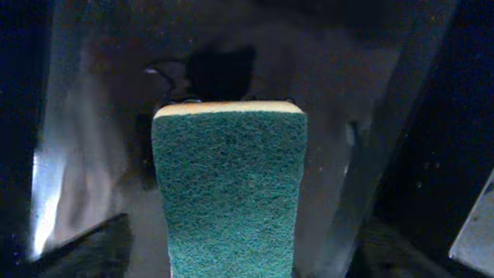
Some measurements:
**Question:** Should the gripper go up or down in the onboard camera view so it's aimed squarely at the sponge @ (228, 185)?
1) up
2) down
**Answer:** 1

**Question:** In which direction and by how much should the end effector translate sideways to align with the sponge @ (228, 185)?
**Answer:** left by 6 millimetres

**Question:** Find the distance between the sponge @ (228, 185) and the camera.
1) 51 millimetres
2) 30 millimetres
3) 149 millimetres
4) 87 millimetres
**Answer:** 4

